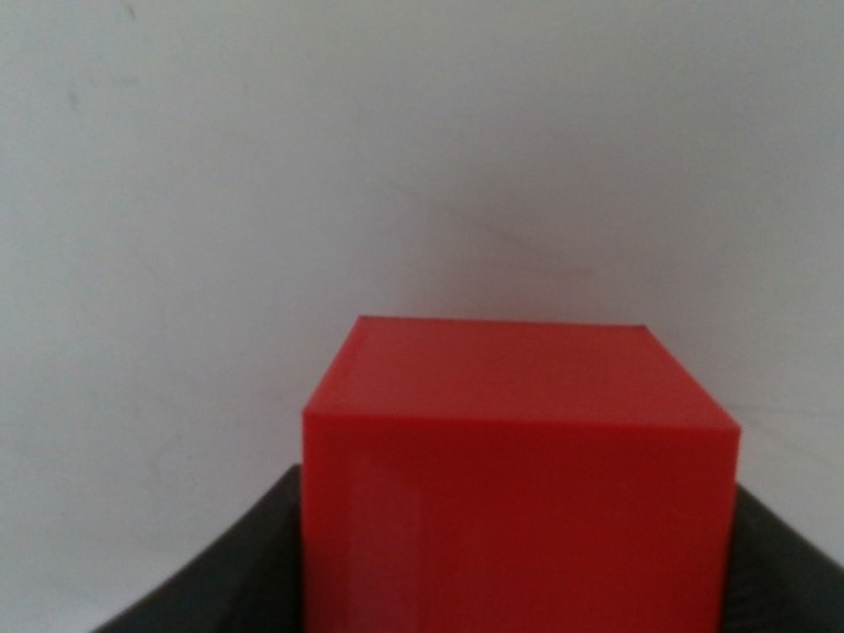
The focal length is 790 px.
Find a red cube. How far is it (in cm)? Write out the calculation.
Pixel: (514, 473)
Endpoints: (303, 474), (734, 474)
Apparent size = 734 − 303 = 431 px
Actual size ≈ 5.5 cm
Distance = focal length × actual size / apparent size = 790 × 5.5 / 431 = 10.1 cm
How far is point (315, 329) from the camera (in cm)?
15.9
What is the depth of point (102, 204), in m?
0.156
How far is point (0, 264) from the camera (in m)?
0.164
